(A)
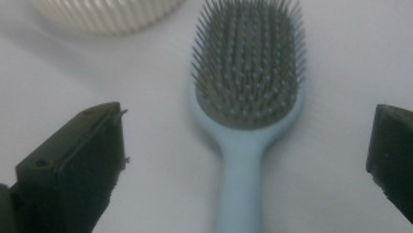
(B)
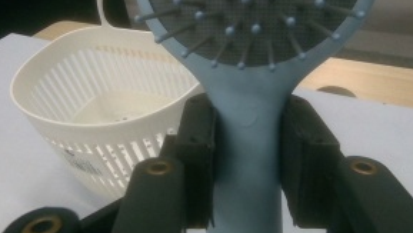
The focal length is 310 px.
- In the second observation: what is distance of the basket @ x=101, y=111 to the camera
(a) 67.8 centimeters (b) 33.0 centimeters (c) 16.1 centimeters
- (b) 33.0 centimeters
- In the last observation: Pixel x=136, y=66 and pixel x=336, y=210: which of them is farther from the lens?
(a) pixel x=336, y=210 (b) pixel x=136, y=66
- (b) pixel x=136, y=66
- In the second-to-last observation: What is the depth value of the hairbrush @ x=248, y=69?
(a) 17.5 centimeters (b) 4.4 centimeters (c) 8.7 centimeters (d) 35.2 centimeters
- (a) 17.5 centimeters
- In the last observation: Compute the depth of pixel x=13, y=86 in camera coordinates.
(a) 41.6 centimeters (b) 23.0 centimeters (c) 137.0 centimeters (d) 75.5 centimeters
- (b) 23.0 centimeters
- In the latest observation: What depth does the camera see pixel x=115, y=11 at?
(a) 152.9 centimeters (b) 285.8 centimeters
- (a) 152.9 centimeters
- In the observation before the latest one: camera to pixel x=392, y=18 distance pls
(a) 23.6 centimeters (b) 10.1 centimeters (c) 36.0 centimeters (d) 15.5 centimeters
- (a) 23.6 centimeters
